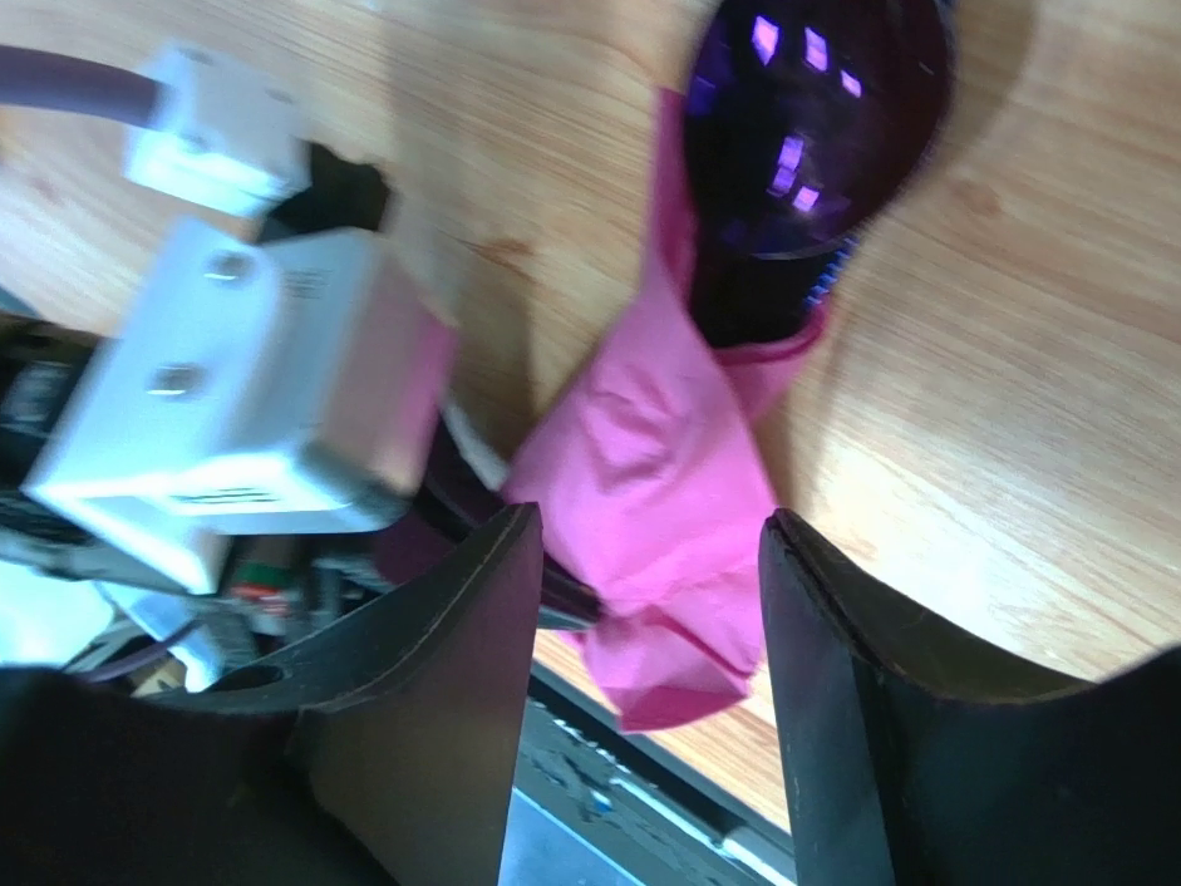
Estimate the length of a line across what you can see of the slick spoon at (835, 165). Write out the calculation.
Real size ≈ 3.7 cm
Opposite edges: (684, 165), (921, 165)
Apparent size = 921 − 684 = 237 px
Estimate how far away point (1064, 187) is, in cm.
11.9
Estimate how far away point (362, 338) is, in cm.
11.8
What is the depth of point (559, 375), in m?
0.215
